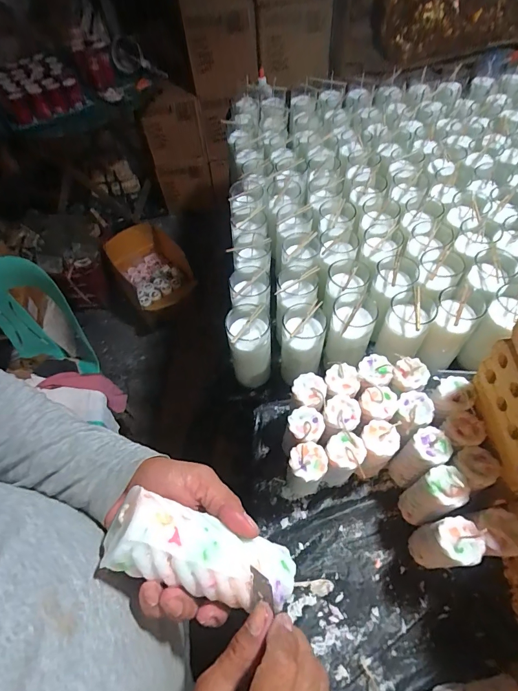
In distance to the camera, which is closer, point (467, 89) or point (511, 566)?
point (511, 566)

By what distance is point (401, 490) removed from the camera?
1.961 ft

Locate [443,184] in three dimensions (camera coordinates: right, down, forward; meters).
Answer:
(0.402, -0.352, 0.809)

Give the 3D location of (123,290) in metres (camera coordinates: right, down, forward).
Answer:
(-0.585, -0.238, 1.565)

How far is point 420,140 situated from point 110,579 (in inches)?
41.95

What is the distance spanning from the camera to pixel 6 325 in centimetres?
107.1

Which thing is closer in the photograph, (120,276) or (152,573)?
(152,573)

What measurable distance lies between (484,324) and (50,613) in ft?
2.199

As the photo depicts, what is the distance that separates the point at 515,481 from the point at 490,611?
200mm

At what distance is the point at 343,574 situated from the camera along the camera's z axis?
543 mm

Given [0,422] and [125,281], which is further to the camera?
[125,281]

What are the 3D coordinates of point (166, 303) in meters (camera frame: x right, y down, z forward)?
(-0.370, -0.167, 1.456)

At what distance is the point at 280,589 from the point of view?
282 millimetres

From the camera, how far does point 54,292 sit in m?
0.975

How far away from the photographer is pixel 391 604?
20.64 inches

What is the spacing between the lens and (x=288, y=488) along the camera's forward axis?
1.991 feet

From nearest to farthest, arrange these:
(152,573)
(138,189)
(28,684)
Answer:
(28,684)
(152,573)
(138,189)

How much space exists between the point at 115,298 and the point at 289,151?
1050 millimetres

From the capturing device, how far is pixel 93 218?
1580 millimetres

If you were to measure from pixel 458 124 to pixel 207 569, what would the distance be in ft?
3.626

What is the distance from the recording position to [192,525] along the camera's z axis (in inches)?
10.67

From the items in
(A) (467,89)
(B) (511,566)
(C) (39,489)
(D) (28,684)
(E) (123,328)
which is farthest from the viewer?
(E) (123,328)

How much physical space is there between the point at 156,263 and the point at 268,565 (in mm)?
1601
